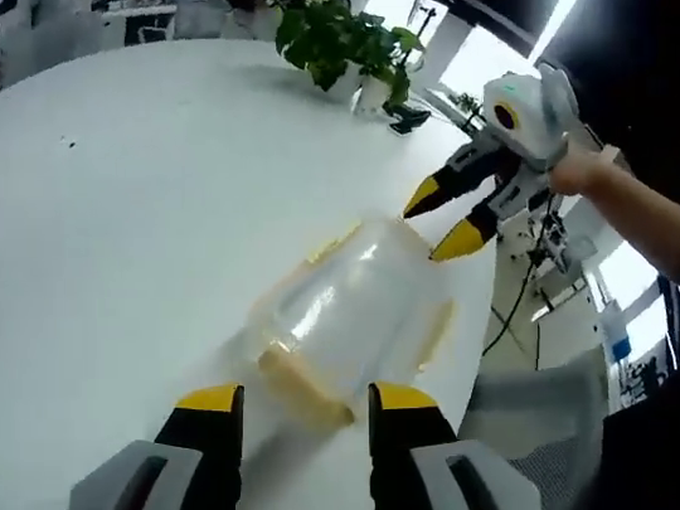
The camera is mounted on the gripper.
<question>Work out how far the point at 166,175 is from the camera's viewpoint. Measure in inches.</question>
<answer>around 9.6 inches</answer>
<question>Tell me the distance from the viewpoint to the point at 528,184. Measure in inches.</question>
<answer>around 7.1 inches</answer>
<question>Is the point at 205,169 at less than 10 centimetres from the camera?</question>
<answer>no</answer>
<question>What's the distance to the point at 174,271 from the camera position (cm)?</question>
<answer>around 19.1 centimetres</answer>
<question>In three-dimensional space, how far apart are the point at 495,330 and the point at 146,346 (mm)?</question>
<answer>around 2270 millimetres</answer>
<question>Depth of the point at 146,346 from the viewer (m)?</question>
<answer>around 0.147 metres</answer>
